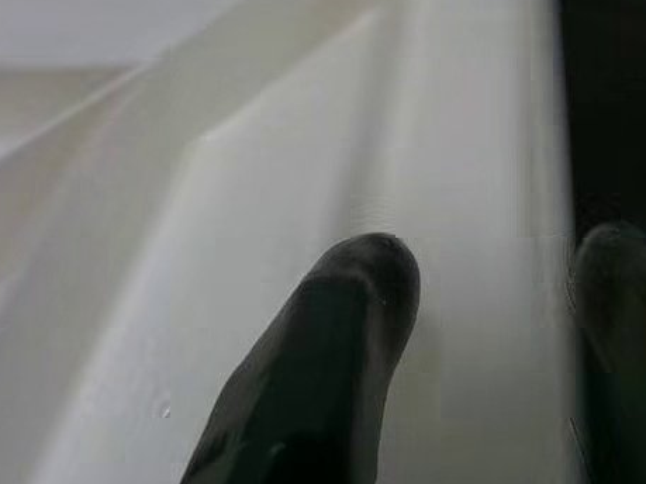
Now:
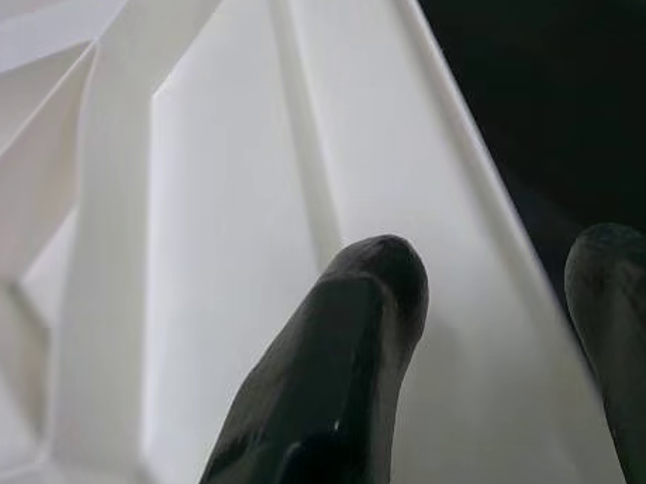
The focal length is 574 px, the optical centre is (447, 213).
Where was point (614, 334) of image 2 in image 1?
on the gripper
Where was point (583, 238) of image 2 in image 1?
on the gripper
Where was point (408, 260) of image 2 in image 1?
on the gripper
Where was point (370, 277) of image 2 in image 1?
on the gripper
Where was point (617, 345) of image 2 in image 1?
on the gripper
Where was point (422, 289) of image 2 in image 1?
on the gripper
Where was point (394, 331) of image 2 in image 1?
on the gripper
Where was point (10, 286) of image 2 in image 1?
out of view
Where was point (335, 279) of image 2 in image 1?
on the gripper
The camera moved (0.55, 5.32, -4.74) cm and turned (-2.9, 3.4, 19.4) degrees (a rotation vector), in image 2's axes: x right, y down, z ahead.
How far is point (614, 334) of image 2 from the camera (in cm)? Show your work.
Same point in image 1: it moves with the camera, so can't triangulate
Depth ≈ 7.9 cm
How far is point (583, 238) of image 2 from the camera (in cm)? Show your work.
Same point in image 1: it moves with the camera, so can't triangulate
Depth ≈ 9.7 cm
